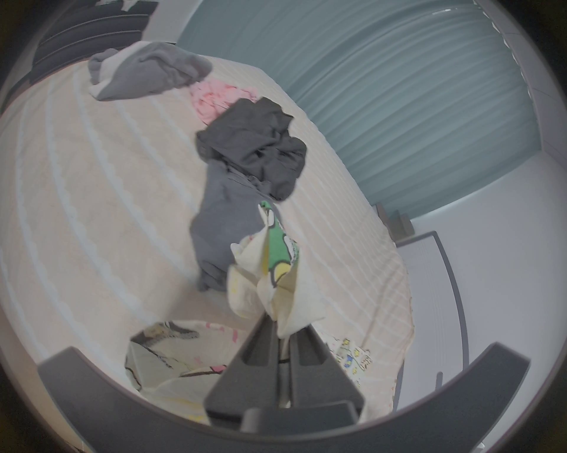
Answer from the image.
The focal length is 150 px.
Judging from the image, how far is the spot at pixel (200,287) from the spot at pixel (190,184)? Report lengths in meters. Tell me briefly.
=> About 0.164 meters, straight-line.
Please tell me the depth of the spot at pixel (405,344) as seen from the camera. Report lengths in meters. Tell me briefly.
=> Around 0.529 meters.
Between the spot at pixel (200,165) and the spot at pixel (405,344), what's the distance? Report lengths in meters. Tell me briefly.
=> That's roughly 1.101 meters.
How far apart, point to point, are the spot at pixel (345,105) and the spot at pixel (269,192)? Report lengths in meters. Tell me briefly.
=> That's roughly 1.278 meters.
Say which is more distant from the camera: the spot at pixel (200,287) or the spot at pixel (190,184). Tell me briefly.
=> The spot at pixel (190,184), I'd say.
depth check: the spot at pixel (269,192) vs the spot at pixel (351,245), which is farther
Tell me briefly.
=> The spot at pixel (351,245) is more distant.
How far from the camera would you say the spot at pixel (345,105) is? Report lengths in meters. Tell me briefly.
=> About 1.000 meters.
